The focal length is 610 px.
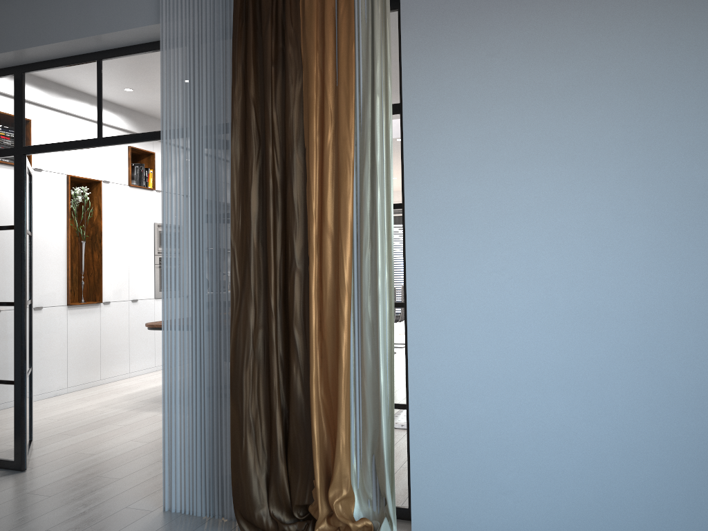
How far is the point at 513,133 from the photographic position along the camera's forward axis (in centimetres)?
279

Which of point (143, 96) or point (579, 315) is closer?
point (579, 315)

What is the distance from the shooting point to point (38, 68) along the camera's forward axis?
13.3ft

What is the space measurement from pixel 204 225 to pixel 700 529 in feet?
8.75

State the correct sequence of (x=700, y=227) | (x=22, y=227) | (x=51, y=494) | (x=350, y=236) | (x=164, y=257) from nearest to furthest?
(x=700, y=227), (x=350, y=236), (x=164, y=257), (x=51, y=494), (x=22, y=227)

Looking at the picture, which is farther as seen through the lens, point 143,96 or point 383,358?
point 143,96

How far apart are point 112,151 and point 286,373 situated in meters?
5.39

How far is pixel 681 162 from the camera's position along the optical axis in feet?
8.37

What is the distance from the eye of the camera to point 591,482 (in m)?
2.64

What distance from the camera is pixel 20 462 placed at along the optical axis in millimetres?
4034

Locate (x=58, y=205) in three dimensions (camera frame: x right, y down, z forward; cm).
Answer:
(-320, -47, 663)

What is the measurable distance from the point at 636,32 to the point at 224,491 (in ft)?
9.67

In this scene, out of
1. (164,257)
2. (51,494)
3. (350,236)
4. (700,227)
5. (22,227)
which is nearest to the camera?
(700,227)

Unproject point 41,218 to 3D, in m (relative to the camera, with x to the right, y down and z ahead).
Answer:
(-3.27, -0.32, 6.42)

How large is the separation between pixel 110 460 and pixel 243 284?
209 centimetres

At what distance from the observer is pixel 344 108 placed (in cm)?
297

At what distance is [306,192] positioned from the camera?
3.05 meters

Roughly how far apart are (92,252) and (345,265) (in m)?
5.26

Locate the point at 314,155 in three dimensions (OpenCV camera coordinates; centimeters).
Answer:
(-19, -46, 299)

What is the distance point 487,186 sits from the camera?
2821 mm

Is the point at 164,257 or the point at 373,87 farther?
the point at 164,257

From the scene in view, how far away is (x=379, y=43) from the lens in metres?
2.94

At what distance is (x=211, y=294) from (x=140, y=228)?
16.5ft
